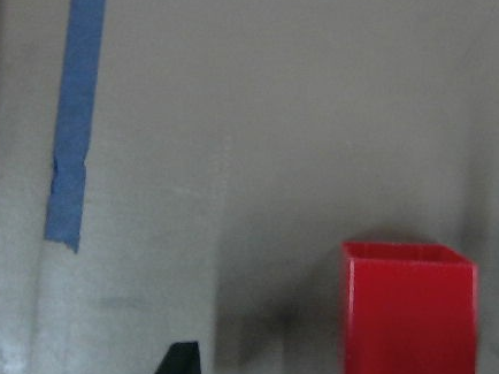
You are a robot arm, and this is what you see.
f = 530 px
Operator: How should I move, left or right, to get my gripper in line with the red brick?
Robot: right
Operator: What's the image-vertical offset of the red brick from the gripper's line in the wrist camera? (in inches)
Robot: up by 0.7
